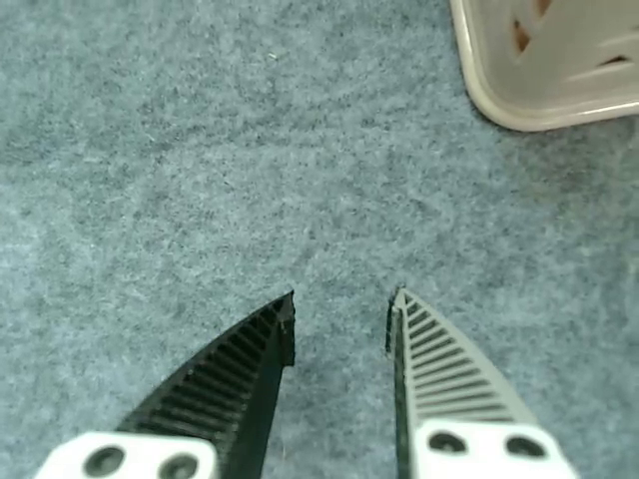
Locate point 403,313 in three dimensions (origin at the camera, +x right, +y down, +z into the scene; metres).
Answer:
(0.020, 0.018, 0.108)

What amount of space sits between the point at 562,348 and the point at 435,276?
0.120 feet

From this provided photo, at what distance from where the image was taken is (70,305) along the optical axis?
0.139 m

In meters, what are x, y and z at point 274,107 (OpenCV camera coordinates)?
(-0.013, -0.040, 0.135)

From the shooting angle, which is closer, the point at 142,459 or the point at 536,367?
the point at 142,459

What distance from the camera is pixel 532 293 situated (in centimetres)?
12.0

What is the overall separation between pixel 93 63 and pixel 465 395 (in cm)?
14.2

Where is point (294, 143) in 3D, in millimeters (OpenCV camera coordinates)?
(-7, -29, 133)

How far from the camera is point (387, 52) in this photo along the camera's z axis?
0.132 metres

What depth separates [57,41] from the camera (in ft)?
0.475

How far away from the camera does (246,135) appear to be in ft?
0.443

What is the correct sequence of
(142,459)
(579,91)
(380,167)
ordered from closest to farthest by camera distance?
(142,459), (579,91), (380,167)

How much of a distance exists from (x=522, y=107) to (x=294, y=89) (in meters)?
0.063

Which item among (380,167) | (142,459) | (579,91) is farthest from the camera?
(380,167)

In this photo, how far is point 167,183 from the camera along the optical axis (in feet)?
0.451

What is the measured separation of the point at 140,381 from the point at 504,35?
0.437 ft

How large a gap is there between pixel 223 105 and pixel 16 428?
0.118 meters

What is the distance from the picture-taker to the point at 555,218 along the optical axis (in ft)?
0.397

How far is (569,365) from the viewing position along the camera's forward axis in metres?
0.117

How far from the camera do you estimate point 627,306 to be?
0.382 feet

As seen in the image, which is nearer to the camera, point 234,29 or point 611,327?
point 611,327

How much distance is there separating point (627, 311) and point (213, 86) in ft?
0.429

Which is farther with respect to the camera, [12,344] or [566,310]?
[12,344]
